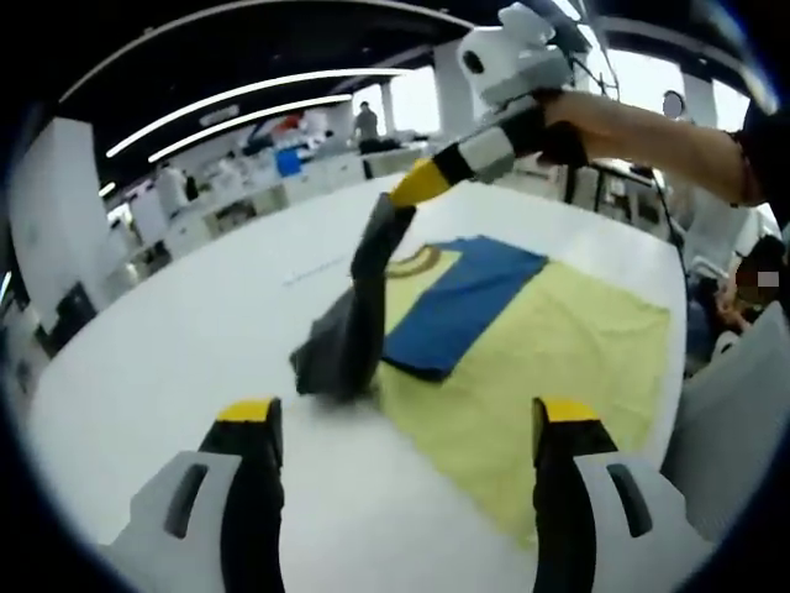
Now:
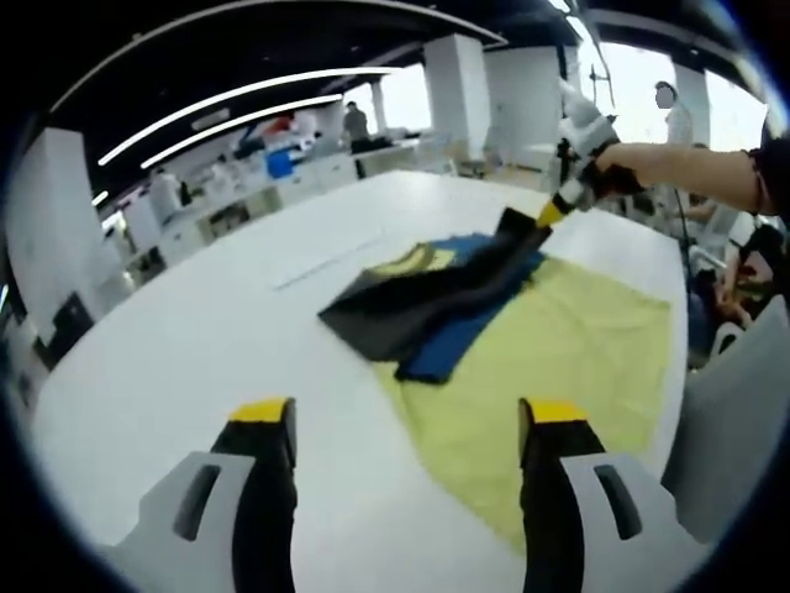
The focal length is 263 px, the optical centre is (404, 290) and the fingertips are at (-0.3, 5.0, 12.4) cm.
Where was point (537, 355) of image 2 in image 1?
[538, 355]
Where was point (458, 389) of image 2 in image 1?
[459, 388]
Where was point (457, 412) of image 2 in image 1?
[458, 410]
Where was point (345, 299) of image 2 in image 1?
[351, 297]
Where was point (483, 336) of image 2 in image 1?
[485, 336]
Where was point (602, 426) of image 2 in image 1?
[610, 426]
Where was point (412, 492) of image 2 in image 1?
[413, 486]
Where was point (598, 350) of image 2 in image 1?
[598, 352]
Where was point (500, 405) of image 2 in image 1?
[501, 404]
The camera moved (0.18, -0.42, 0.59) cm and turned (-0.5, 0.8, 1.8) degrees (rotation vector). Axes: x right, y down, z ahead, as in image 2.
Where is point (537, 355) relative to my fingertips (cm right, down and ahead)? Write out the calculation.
In image 1: (538, 355)
Lens distortion: too large to triangulate
Estimated depth ≈ 24.4 cm
Right of the camera ≈ 13.9 cm
Down from the camera ≈ 6.8 cm
Offset = (right, down, depth) − fingertips = (13.9, 6.8, 24.4) − (-0.3, 5.0, 12.4) = (14.2, 1.8, 12.0) cm
Between the fingers? no
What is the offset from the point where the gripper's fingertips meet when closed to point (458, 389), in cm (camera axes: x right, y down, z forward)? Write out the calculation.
In image 1: (459, 388)
Lens distortion: small
Without the rotation = (459, 388) rotated by (0.5, -0.8, -1.8) degrees = (458, 383)
Disparity in y = 383 − 389 = -6 px, too small to triangulate
Estimated depth ≈ 23.1 cm
Right of the camera ≈ 5.1 cm
Down from the camera ≈ 9.3 cm
Offset = (right, down, depth) − fingertips = (5.1, 9.3, 23.1) − (-0.3, 5.0, 12.4) = (5.4, 4.3, 10.7) cm
Between the fingers? no
